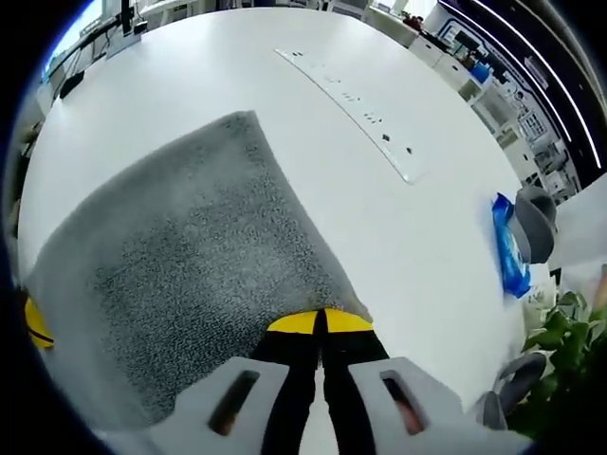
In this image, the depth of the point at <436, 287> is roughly 6.1 in.
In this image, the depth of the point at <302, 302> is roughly 4.4 in.
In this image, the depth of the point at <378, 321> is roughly 5.2 in.
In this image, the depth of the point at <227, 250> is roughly 4.4 in.
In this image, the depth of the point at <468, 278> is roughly 6.8 in.
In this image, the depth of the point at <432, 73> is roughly 17.4 in.
